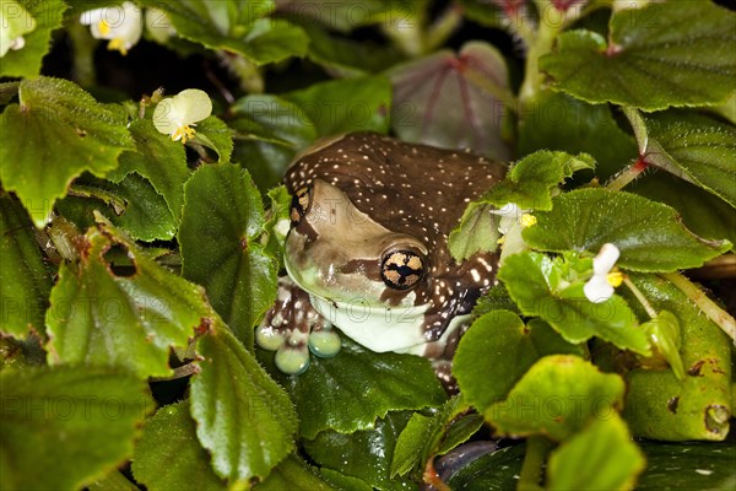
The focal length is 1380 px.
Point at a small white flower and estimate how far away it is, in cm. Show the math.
Location: (182, 113)
Edge pixels: (157, 129), (209, 96)
Apparent span = sqrt((209 - 157)**2 + (129 - 96)**2) = 62 px
Actual span ~ 1.2 cm
Depth = focal length * actual span / apparent span = 1380 * 1.2 / 62 = 26.7 cm
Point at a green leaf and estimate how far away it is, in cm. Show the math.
Location: (622, 231)
Edge pixels: (536, 214), (728, 248)
Apparent span = sqrt((728 - 536)**2 + (248 - 214)**2) = 195 px
Actual span ~ 3.7 cm
Depth = focal length * actual span / apparent span = 1380 * 3.7 / 195 = 26.2 cm
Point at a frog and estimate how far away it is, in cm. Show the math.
Location: (378, 251)
Edge pixels: (297, 373), (437, 147)
Apparent span = sqrt((437 - 297)**2 + (373 - 147)**2) = 266 px
Actual span ~ 5.3 cm
Depth = focal length * actual span / apparent span = 1380 * 5.3 / 266 = 27.5 cm
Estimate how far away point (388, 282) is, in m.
0.26
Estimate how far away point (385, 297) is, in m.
0.27
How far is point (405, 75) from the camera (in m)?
0.35
